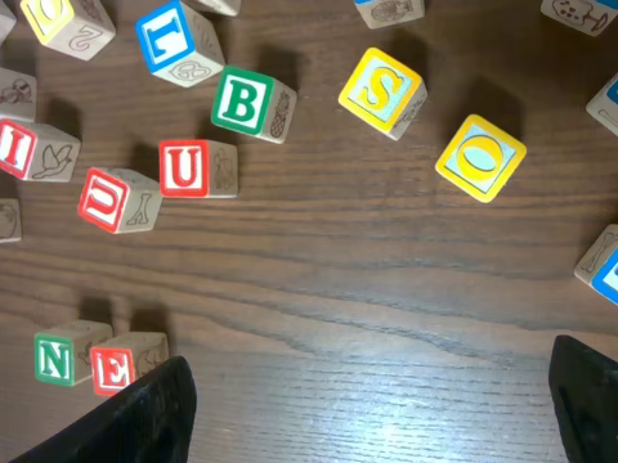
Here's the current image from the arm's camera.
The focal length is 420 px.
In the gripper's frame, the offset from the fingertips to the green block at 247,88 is 0.056 m left, 0.049 m up and 0.146 m forward.
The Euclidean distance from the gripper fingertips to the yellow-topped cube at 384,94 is 0.137 m.
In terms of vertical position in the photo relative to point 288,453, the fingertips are further up.
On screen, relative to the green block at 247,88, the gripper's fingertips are lower.
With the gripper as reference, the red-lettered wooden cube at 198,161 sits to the left.
